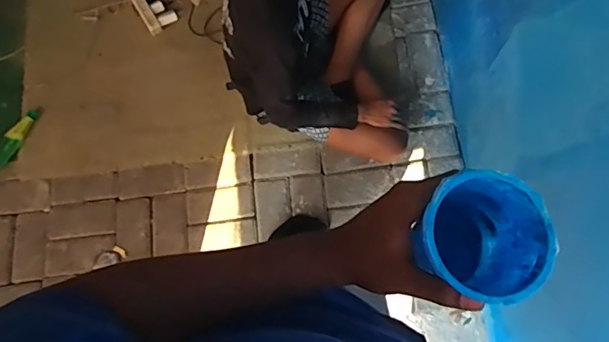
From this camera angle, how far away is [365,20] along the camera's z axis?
1.56m

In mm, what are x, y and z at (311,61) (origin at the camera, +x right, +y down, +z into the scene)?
(23, -338, 1526)

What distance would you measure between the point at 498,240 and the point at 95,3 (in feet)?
5.63

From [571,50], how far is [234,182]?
105.1cm

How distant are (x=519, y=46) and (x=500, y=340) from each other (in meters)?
0.88

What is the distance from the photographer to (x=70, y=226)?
5.330 feet

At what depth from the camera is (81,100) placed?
5.563ft

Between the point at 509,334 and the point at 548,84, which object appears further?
the point at 509,334

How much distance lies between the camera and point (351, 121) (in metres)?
1.47

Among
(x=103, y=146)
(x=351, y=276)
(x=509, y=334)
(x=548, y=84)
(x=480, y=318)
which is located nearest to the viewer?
(x=351, y=276)

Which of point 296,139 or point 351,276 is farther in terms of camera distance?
point 296,139

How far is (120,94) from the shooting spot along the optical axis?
171.7 cm

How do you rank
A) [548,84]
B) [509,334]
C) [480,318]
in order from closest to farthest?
[548,84] → [509,334] → [480,318]

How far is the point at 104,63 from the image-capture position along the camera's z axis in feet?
5.65

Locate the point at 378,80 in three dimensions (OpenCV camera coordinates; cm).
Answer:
(23.8, -28.9, 158.2)

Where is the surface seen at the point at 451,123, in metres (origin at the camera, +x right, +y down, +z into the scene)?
(0.472, -0.155, 1.592)

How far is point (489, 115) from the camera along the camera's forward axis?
130.0cm

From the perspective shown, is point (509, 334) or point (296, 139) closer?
point (509, 334)

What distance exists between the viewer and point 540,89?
1000mm

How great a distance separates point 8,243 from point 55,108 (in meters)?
0.46

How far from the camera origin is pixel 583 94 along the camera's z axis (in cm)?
83.4

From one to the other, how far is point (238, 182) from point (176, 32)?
0.59 m

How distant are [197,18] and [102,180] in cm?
64.1
